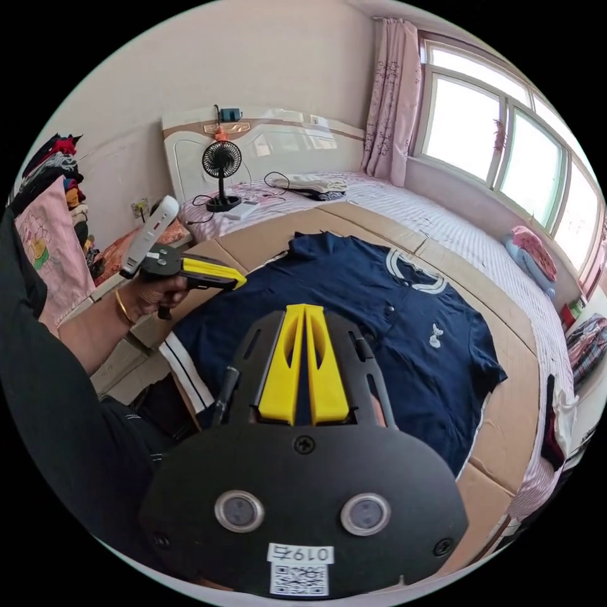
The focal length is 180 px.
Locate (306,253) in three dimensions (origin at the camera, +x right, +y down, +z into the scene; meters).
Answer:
(0.010, -0.222, 0.716)

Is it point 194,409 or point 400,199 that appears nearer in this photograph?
point 194,409

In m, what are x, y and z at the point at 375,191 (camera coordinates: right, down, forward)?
(0.947, -1.532, 1.957)

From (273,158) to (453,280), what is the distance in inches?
83.49

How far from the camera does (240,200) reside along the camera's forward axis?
3.914ft

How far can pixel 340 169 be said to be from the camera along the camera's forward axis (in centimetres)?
241.9

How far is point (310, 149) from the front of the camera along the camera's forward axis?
6.064ft

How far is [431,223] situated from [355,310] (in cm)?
173.1

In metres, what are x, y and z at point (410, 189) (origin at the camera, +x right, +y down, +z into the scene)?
(1.973, -2.193, 2.545)

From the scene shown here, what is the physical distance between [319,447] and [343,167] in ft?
11.291

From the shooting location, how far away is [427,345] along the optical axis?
19.10 inches

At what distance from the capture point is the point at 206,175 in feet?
4.120

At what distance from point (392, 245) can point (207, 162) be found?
1389mm

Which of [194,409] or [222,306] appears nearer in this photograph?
[194,409]

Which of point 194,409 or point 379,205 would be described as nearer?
point 194,409

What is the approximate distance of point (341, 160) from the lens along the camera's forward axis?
7.626ft

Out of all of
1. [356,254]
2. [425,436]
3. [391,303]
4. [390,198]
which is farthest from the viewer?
[390,198]

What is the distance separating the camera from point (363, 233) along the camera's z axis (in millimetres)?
984

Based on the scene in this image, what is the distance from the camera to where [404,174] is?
2.336 m

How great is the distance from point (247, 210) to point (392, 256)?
0.988 m

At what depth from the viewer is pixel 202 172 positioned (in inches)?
47.86

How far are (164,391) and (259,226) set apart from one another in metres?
0.931

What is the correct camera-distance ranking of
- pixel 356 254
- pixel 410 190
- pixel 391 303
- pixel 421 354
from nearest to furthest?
pixel 421 354, pixel 391 303, pixel 356 254, pixel 410 190
